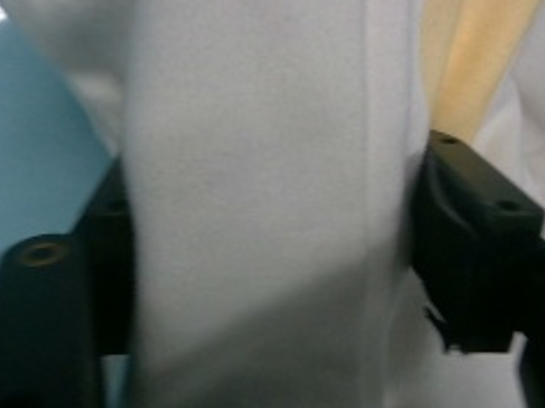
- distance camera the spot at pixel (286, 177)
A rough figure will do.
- 8 cm
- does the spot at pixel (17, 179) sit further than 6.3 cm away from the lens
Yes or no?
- yes
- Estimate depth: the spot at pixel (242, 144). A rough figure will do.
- 8 cm
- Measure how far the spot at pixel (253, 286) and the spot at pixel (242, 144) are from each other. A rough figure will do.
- 2 cm
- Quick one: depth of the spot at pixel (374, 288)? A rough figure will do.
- 9 cm
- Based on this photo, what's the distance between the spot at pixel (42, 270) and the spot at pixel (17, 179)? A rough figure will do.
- 10 cm
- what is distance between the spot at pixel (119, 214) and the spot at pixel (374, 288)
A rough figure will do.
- 4 cm
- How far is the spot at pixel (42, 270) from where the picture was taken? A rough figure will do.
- 7 cm
